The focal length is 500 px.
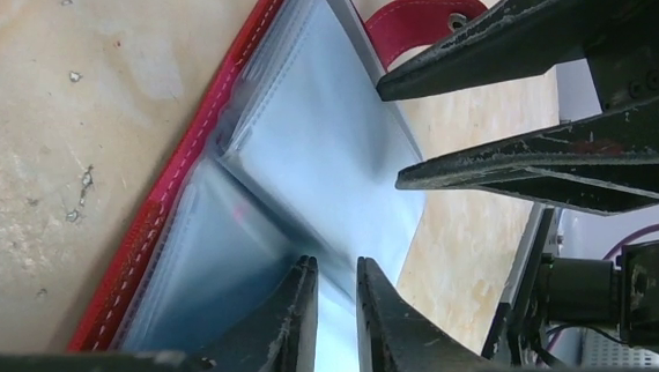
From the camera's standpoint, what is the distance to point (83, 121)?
0.313 feet

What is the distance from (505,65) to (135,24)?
11.1cm

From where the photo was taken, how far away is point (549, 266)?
0.45 metres

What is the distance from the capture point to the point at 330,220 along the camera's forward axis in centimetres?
14.1

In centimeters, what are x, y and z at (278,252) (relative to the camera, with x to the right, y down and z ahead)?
(-1.4, 1.8, 13.3)

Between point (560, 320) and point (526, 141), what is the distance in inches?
14.22

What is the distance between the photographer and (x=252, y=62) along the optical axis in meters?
0.13

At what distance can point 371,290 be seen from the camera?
0.11 metres

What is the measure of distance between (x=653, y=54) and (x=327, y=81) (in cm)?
9.9

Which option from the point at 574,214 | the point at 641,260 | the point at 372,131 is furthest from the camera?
the point at 574,214

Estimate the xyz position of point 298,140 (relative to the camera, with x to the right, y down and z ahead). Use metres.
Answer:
(-0.008, -0.012, 0.130)

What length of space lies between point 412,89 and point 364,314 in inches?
3.30

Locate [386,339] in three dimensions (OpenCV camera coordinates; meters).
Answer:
(0.010, 0.026, 0.084)

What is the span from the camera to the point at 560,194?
165 millimetres

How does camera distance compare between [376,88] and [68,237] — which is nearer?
[68,237]

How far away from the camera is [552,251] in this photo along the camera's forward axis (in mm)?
506

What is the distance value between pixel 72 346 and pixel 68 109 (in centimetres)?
4.4

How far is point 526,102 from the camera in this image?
44.8 cm

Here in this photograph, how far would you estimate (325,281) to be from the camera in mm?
153

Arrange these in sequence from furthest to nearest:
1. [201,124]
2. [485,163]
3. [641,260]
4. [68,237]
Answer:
[641,260] > [485,163] > [201,124] > [68,237]

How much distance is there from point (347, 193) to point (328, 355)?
0.06 m

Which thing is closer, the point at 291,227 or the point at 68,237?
the point at 68,237
